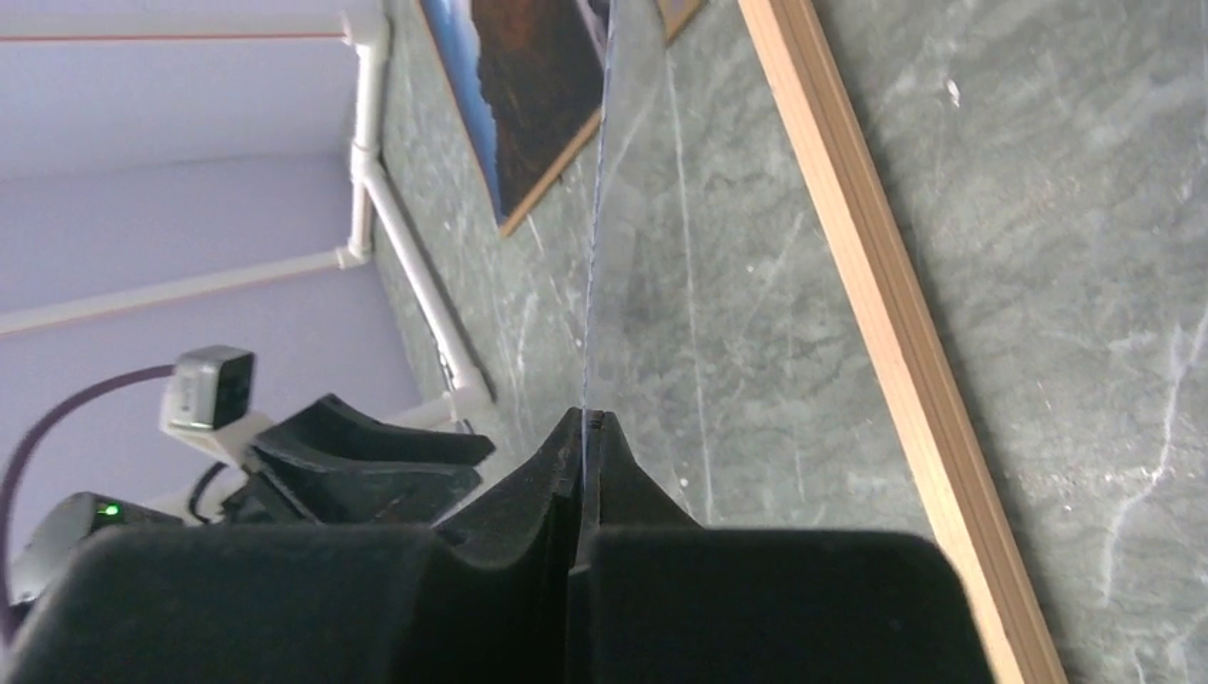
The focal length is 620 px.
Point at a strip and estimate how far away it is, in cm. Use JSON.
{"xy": [953, 483], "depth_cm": 24.5}
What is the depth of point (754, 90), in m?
0.303
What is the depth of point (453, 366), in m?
0.687
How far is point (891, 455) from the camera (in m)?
0.292
